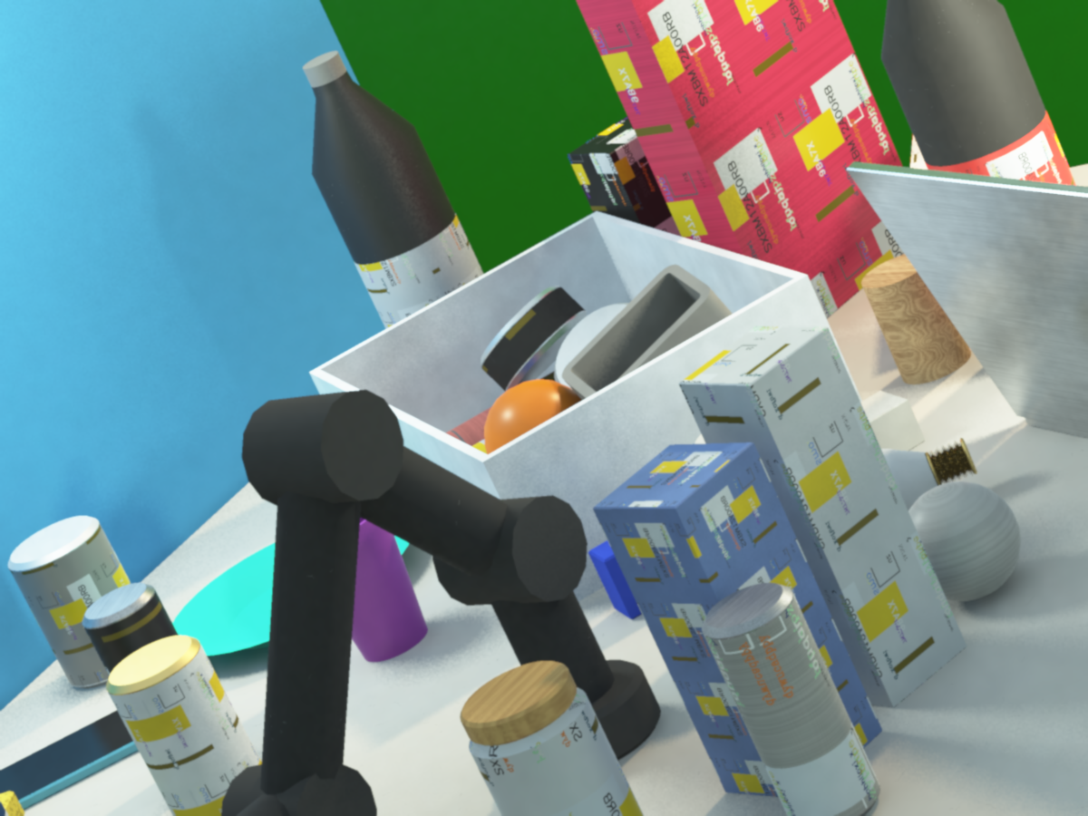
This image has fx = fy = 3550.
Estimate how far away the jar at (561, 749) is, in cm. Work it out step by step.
Actual span: about 6.9 cm
Endpoints: (487, 785), (602, 730)
Apparent span = sqrt((602 - 487)^2 + (785 - 730)^2) = 127 px
Depth = focal length * actual span / apparent span = 3550 * 6.9 / 127 = 192.9 cm
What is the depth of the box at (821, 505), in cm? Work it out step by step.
Actual span: about 22.8 cm
Endpoints: (744, 335), (907, 695)
Apparent span = sqrt((907 - 744)^2 + (695 - 335)^2) = 395 px
Depth = focal length * actual span / apparent span = 3550 * 22.8 / 395 = 204.9 cm
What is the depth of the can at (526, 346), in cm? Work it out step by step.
Actual span: about 8.4 cm
Endpoints: (494, 379), (574, 299)
Apparent span = sqrt((574 - 494)^2 + (379 - 299)^2) = 113 px
Depth = focal length * actual span / apparent span = 3550 * 8.4 / 113 = 263.9 cm
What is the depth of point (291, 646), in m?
2.039
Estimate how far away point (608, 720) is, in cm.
212.0
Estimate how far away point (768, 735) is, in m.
1.913
